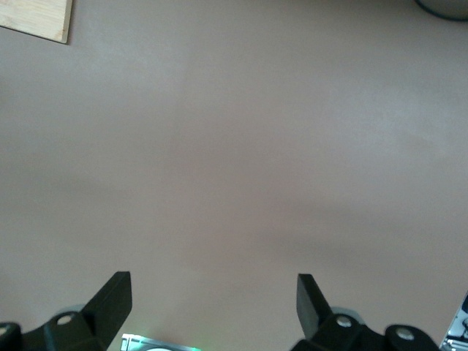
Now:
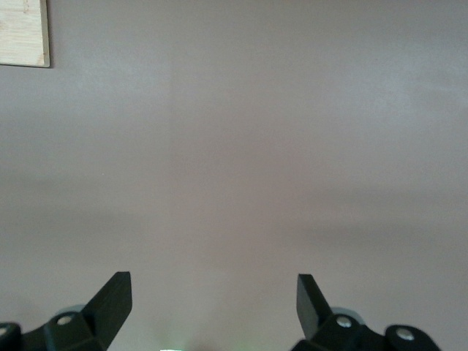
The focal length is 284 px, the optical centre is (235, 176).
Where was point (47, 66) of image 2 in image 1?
[64, 42]
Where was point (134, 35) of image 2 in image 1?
[156, 31]
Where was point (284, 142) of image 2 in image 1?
[277, 158]
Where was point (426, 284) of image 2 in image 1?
[380, 308]
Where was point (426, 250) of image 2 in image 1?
[385, 278]
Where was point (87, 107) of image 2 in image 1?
[96, 89]
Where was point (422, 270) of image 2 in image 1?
[378, 295]
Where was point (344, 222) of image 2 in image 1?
[318, 241]
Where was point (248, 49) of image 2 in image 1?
[261, 66]
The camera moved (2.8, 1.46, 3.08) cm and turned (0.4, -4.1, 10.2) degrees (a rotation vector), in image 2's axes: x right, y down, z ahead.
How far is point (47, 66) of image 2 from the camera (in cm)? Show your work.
In image 1: (64, 42)
Lens distortion: small
Without the rotation = (64, 42) rotated by (-0.4, 4.1, -10.2) degrees = (71, 79)
Disparity in x = 71 - 47 = 24 px
Pixels from centre = 71 - 235 = -164 px
Depth = (focal length * move right - pixels from centre * move ahead) / disparity = (284 * 2.8 - (-164) * 3.08) / 24 = (795.2 - (-505.12)) / 24 = 1300.32 / 24 = 54.2 cm
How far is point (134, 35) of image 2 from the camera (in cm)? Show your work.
In image 1: (156, 31)
Lens distortion: small
Without the rotation = (156, 31) rotated by (-0.4, 4.1, -10.2) degrees = (154, 50)
Disparity in x = 154 - 134 = 20 px
Pixels from centre = 154 - 235 = -81 px
Depth = (focal length * move right - pixels from centre * move ahead) / disparity = (284 * 2.8 - (-81) * 3.08) / 20 = (795.2 - (-249.48)) / 20 = 1044.68 / 20 = 52.2 cm
